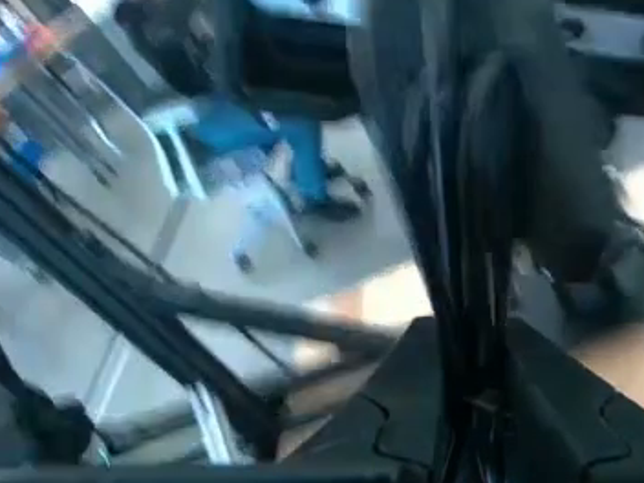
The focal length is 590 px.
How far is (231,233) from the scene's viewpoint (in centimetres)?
301.8

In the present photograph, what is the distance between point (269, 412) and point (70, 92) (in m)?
3.934

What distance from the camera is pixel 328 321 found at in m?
0.561

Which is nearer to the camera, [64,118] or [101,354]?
[101,354]

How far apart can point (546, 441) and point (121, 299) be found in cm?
51.2

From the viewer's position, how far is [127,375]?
258.8cm

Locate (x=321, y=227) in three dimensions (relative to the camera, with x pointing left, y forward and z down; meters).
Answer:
(-0.008, 2.616, -0.060)

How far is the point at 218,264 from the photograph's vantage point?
112.06 inches

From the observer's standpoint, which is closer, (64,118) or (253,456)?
(253,456)

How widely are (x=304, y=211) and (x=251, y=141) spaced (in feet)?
1.561

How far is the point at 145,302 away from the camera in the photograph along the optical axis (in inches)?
21.49

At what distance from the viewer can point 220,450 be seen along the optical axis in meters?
0.598

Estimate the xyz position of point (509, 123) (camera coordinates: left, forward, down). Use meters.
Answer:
(-0.032, 0.096, -0.020)

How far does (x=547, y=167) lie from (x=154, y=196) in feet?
12.523

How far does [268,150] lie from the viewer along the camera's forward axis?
230.5 cm

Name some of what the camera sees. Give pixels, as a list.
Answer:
- black cable [447,191]

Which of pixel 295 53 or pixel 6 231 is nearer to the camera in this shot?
pixel 295 53

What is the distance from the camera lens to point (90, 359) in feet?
9.300
